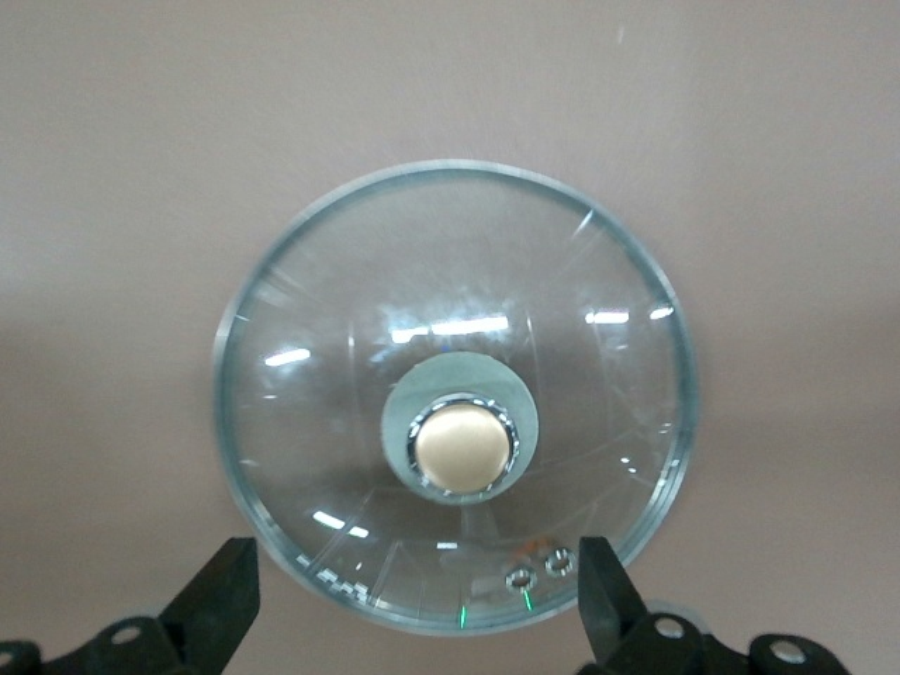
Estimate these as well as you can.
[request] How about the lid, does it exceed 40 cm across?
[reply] No
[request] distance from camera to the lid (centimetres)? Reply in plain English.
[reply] From where the picture was taken, the lid is about 26.9 cm away.
